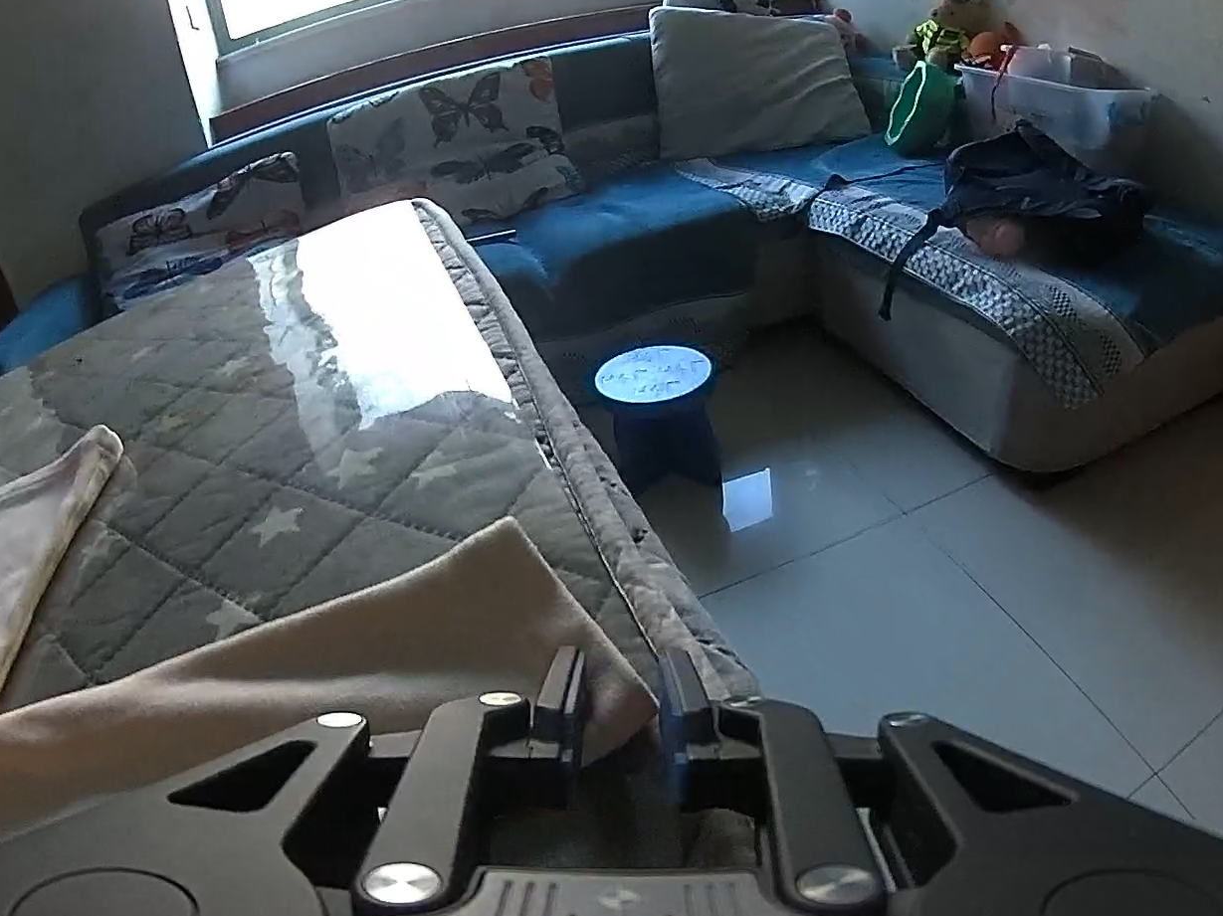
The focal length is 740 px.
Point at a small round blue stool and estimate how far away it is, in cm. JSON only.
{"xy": [657, 399], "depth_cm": 118.0}
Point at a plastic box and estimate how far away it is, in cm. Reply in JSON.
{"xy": [1068, 95], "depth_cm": 115.7}
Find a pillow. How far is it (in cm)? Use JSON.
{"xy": [749, 81], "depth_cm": 179.9}
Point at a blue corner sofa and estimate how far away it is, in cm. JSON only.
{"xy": [670, 240], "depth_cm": 144.6}
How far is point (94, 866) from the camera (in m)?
0.049
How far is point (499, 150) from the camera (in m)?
1.753
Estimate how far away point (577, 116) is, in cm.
184.6
